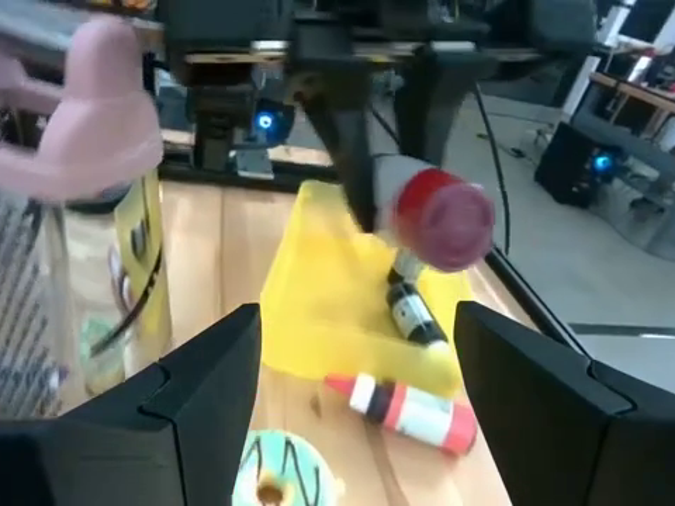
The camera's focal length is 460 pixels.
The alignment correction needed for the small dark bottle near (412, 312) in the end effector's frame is 2.9 in right and 6.2 in down.
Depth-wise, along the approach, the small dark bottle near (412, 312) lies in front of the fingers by 11.7 in.
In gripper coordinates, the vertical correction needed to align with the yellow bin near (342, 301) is 6.6 in down.
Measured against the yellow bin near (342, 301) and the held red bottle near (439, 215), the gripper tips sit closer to the held red bottle.
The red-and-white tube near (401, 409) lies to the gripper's right.
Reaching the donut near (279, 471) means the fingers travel 1.5 in left, 6.9 in down and 4.8 in forward.
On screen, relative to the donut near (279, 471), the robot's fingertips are higher.
